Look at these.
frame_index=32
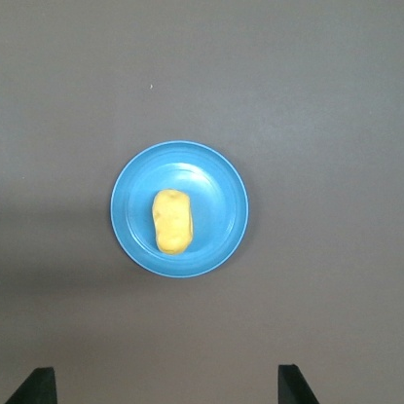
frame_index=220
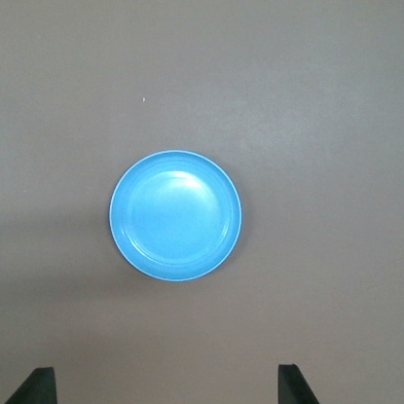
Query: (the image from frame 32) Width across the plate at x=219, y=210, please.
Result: 7.8 inches
